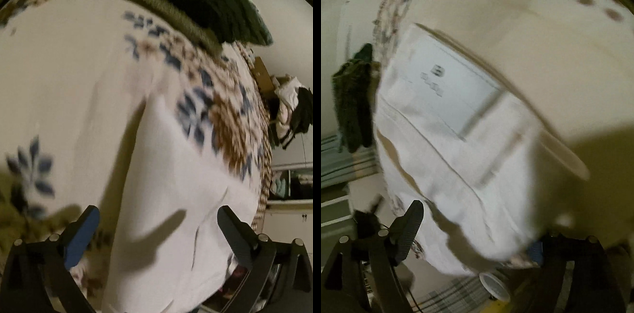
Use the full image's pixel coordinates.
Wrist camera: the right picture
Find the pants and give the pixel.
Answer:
(468,154)

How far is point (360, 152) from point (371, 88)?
5.101ft

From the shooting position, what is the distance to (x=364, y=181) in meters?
1.340

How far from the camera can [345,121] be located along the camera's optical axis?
33.9cm

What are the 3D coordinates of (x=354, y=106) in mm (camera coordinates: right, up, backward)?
(-398, 170, -334)

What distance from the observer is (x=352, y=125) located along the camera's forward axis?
36.7 cm

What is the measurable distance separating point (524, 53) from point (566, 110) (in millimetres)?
36

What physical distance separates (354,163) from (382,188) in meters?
0.492

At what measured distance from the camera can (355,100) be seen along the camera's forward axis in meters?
0.327

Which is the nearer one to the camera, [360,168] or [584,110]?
[584,110]

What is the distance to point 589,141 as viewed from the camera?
5.4 cm

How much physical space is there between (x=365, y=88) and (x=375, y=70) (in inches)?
2.70

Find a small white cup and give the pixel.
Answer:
[495,286]

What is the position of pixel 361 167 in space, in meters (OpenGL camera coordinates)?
(-1.341, -0.109, -1.328)

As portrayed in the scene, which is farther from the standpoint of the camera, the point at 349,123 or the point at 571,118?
the point at 349,123

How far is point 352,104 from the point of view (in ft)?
1.069

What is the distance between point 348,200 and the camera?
4.059 ft

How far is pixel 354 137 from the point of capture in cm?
39.9

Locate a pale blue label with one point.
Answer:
(451, 94)

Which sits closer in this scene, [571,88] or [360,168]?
[571,88]
